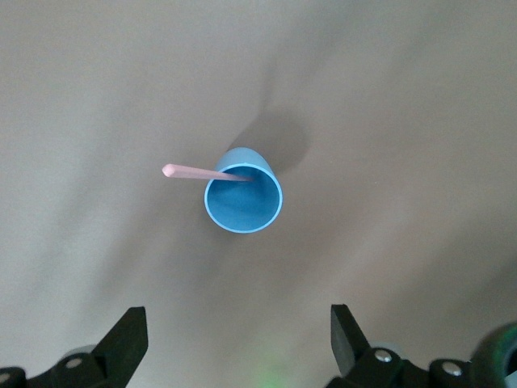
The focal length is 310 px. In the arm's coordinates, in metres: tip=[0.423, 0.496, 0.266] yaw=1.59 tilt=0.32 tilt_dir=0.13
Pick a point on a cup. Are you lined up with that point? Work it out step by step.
Cup: pixel (243, 201)
Where the gripper would land: (241, 156)
Offset right in the picture: about 0.000 m
Offset up in the picture: about -0.044 m
Picture right, in the arm's axes = (cos(yaw), sin(yaw)) = (cos(1.59), sin(1.59)) = (-0.019, 1.000)
Picture up, in the arm's axes = (-sin(yaw), cos(yaw)) = (-1.000, -0.019)
Move = offset right * picture right + offset up * picture up = 0.000 * (-0.019, 1.000) + (-0.044) * (-1.000, -0.019) = (0.044, 0.001) m
New position = tip + move = (0.423, 0.496) + (0.044, 0.001) = (0.467, 0.497) m
Distance to move = sqrt(0.044^2 + 0.001^2) = 0.044 m
Lined up (within 0.02 m)? 0.044 >= 0.02, so no
